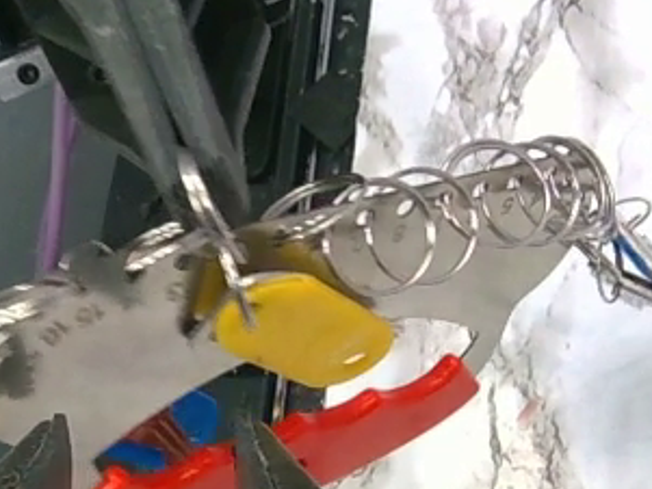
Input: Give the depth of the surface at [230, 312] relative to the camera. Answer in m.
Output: Roughly 0.144 m from the viewpoint.
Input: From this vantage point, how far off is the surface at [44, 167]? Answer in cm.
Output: The surface at [44, 167] sits about 54.1 cm away.
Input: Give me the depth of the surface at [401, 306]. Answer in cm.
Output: Depth: 17.2 cm.
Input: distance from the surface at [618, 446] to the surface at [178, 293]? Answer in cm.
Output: I get 23.6 cm.
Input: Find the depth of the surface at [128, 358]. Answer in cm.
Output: Approximately 14.7 cm.
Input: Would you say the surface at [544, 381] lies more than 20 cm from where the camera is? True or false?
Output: True
